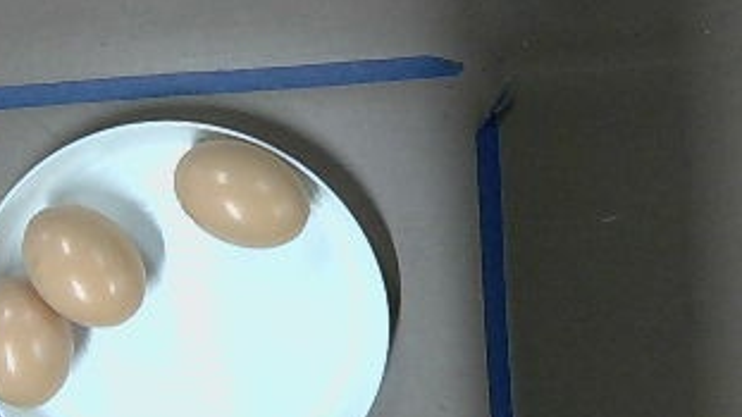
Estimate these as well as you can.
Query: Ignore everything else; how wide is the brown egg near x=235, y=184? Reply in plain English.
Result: The estimated width of the brown egg near x=235, y=184 is 5.8 cm.
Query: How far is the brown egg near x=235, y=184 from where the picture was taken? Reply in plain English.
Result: The camera sees the brown egg near x=235, y=184 at a depth of 45.1 cm.
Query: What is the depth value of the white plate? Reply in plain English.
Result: The camera is separated from the white plate by 50.1 cm.
